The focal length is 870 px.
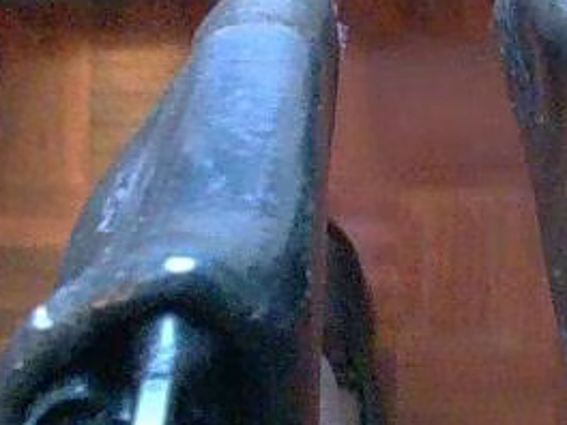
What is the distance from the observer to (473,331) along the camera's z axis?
0.73 meters

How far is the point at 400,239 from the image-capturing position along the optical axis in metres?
0.74

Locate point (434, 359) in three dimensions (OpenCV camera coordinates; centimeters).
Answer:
(12.9, 12.4, 73.6)

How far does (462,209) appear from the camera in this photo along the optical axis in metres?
0.72

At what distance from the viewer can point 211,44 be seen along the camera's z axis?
0.07 metres

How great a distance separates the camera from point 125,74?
77.1 centimetres

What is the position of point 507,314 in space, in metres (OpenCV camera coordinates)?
(0.190, 0.087, 0.721)

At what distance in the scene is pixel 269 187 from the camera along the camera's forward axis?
0.204 feet

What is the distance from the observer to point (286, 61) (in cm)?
6.9

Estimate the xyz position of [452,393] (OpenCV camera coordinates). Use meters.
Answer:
(0.144, 0.154, 0.735)

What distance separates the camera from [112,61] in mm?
773

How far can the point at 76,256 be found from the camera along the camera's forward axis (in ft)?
0.23
